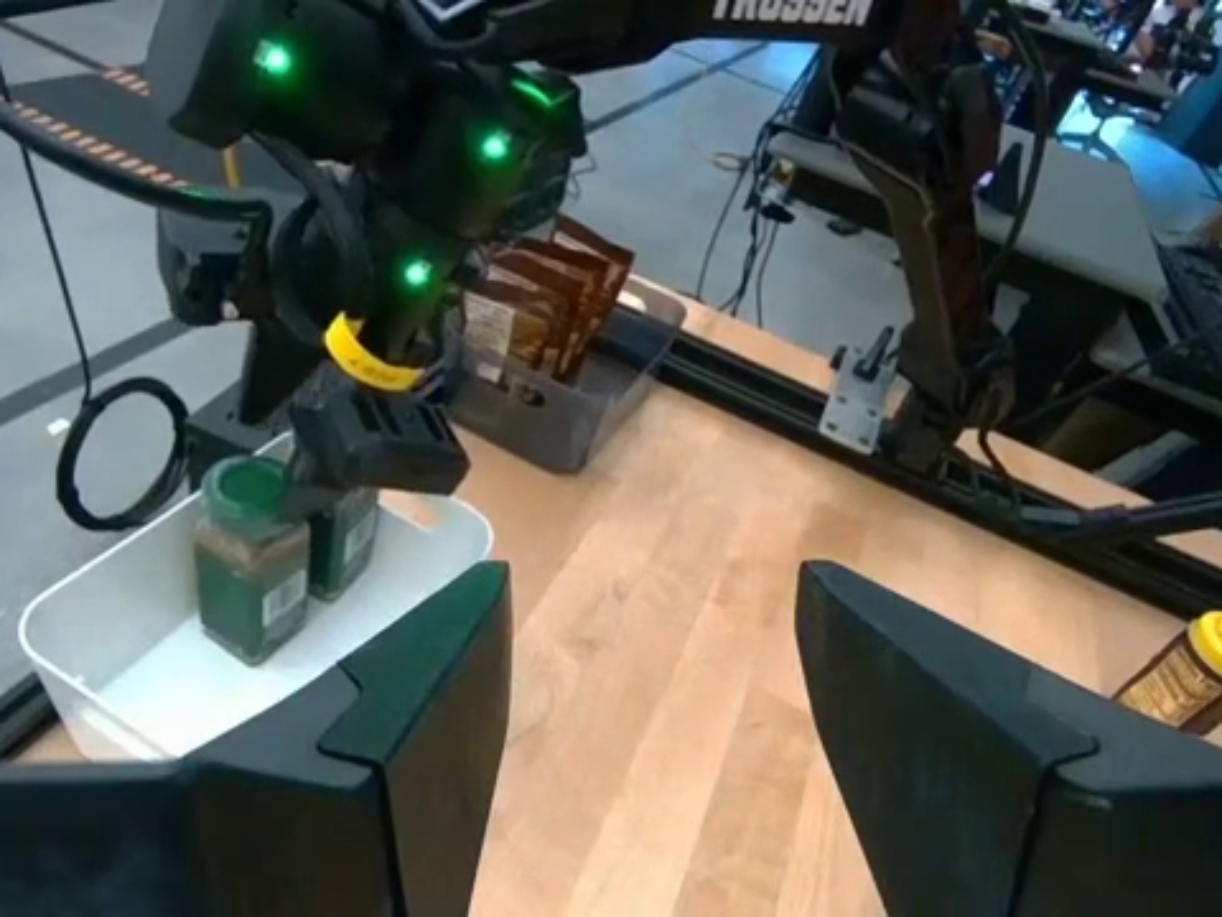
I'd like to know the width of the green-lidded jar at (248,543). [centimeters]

The real-world width of the green-lidded jar at (248,543) is close to 5.2 cm.

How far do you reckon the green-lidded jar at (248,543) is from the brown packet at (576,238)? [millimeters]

Taking depth into account, the green-lidded jar at (248,543) and the brown packet at (576,238) are 382 mm apart.

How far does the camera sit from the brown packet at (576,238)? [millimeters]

The brown packet at (576,238) is at a depth of 661 mm.

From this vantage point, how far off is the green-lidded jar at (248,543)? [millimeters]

Measured from the camera, the green-lidded jar at (248,543) is 390 mm away.

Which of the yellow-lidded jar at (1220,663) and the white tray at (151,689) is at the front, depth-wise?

From the camera's viewpoint, the closer of the yellow-lidded jar at (1220,663) and the white tray at (151,689) is the white tray.

